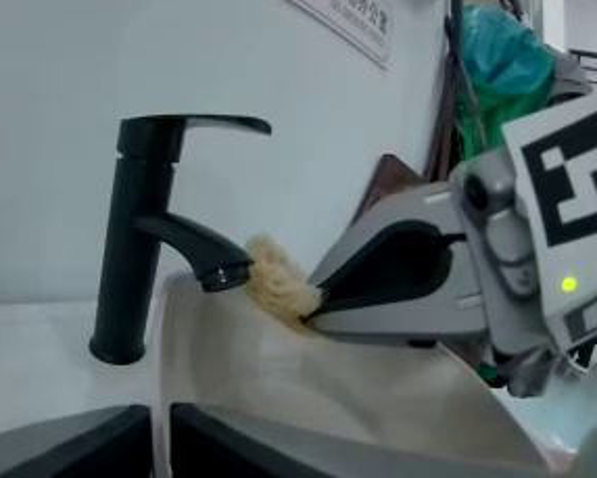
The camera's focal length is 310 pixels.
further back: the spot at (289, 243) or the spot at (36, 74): spot at (289, 243)
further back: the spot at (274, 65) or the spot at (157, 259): spot at (274, 65)
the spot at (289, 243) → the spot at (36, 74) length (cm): 36.4
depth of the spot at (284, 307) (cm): 19.2
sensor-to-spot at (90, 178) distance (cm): 23.2
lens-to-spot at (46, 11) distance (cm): 16.7
